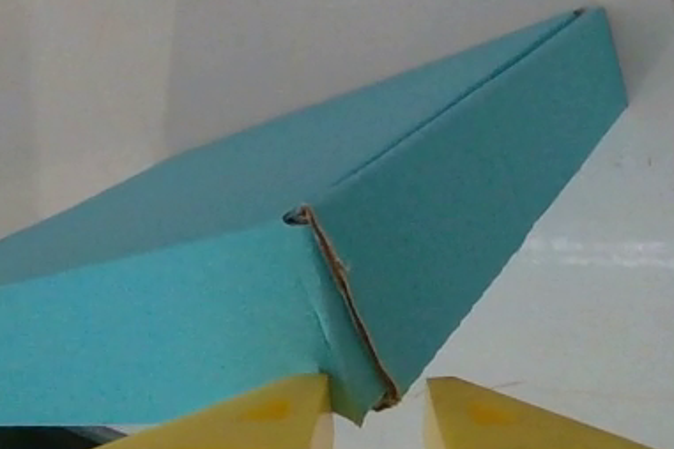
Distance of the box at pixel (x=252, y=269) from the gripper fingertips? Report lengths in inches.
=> 1.0
